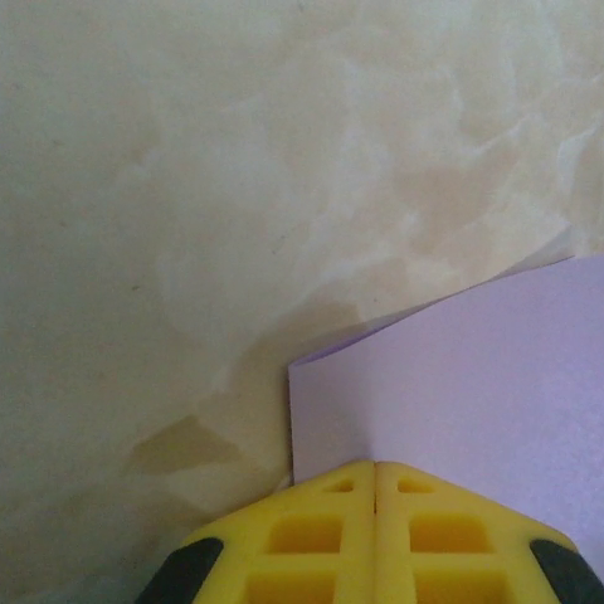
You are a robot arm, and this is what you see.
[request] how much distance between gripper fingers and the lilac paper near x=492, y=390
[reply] 3.6 cm
